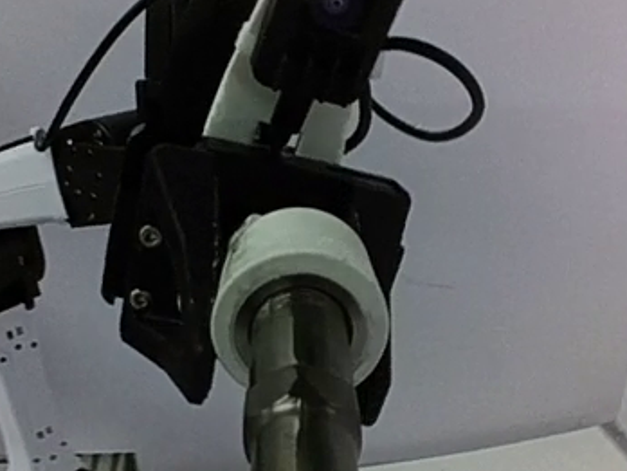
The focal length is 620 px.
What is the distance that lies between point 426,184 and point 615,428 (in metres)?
0.510

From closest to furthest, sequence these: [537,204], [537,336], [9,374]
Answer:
[9,374]
[537,204]
[537,336]

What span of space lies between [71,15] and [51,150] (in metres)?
0.363

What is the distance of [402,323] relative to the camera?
784 millimetres

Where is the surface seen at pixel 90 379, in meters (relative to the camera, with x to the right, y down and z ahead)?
(-0.288, 0.185, 0.753)

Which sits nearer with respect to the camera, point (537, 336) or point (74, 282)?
point (74, 282)

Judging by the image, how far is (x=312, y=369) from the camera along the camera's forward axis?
10.6 cm

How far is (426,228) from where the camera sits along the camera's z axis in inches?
29.67

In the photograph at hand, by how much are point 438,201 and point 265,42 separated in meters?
0.595

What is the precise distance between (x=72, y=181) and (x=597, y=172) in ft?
2.247

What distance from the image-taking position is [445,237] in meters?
0.762

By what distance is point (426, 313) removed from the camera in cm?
78.5

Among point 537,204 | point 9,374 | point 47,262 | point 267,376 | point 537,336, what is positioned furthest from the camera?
point 537,336

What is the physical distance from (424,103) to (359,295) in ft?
2.019

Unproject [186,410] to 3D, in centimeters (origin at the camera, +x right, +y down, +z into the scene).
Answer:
(-16.6, 22.7, 77.6)

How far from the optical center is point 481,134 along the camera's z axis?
2.402 ft

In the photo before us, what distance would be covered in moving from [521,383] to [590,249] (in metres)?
0.213

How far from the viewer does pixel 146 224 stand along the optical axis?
182 millimetres

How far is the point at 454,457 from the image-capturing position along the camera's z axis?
2.739 ft

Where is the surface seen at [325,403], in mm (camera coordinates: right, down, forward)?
(2, 27, 98)

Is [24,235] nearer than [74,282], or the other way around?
[24,235]

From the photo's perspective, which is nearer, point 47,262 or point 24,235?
point 24,235

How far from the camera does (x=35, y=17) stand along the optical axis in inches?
24.22
